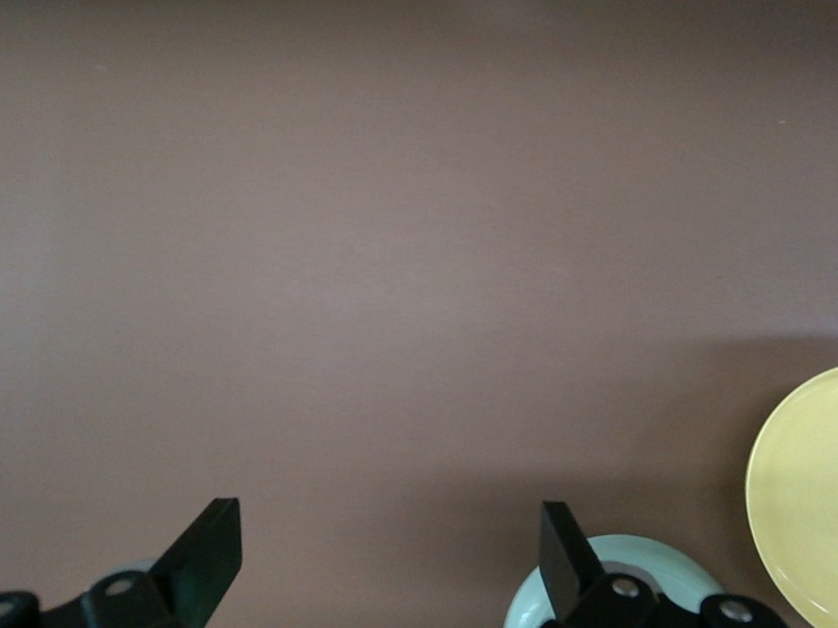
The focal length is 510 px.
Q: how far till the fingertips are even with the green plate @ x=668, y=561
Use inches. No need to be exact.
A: 7 inches.
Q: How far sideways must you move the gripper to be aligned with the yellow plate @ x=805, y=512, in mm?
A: Right 295 millimeters.
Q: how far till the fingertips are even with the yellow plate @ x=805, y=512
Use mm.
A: 203 millimeters.
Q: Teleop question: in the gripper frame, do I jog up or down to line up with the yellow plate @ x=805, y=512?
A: Down.
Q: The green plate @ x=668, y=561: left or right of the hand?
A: Right.
